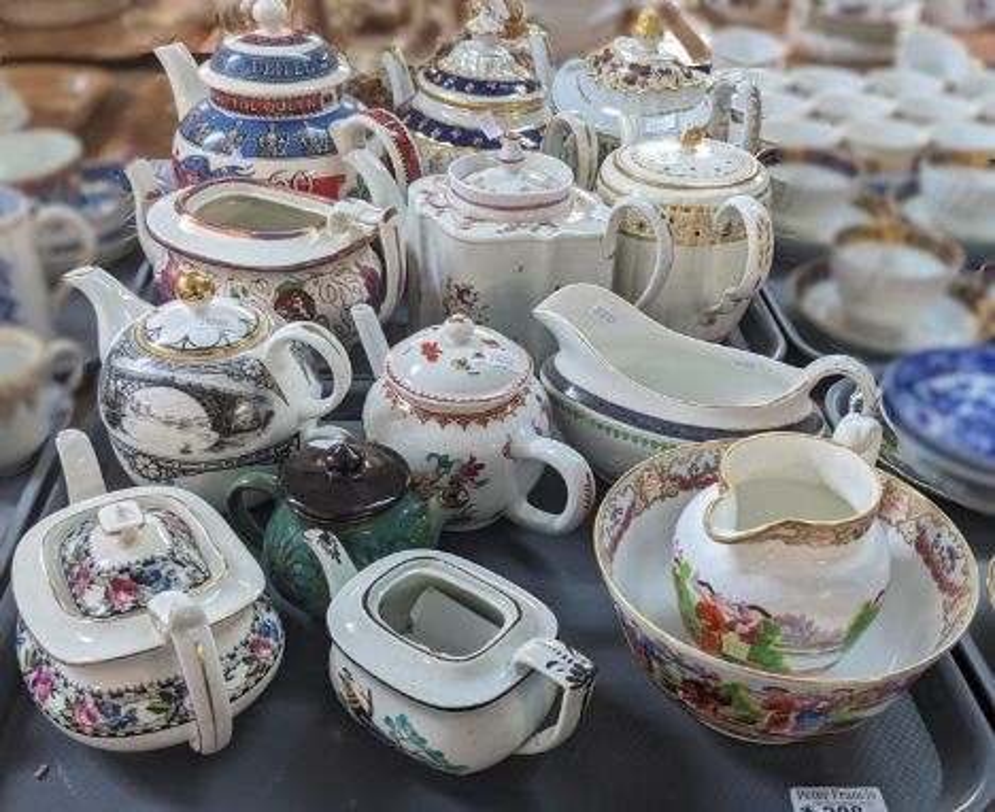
Determine whether the floral painted teapot seen at column 141, row 617 or the teapot lid seen at column 458, row 368 is closer to the camera.
=> floral painted teapot
Say the depth of the green glazed teapot seen at column 334, row 515. Report lengths in mm. Leave out the unit.
=> 1039
What is the direct line distance between the teapot lid seen at column 458, row 368 and the green glazed teapot seen at column 334, row 515, in mm? Leave out the unit.
=> 145
Which is closer to the camera if you compare point column 64, row 696 and point column 292, row 251?
=> point column 64, row 696
What depth does the camera see point column 175, row 555 at, in mm? Leave out the unit.
=> 990
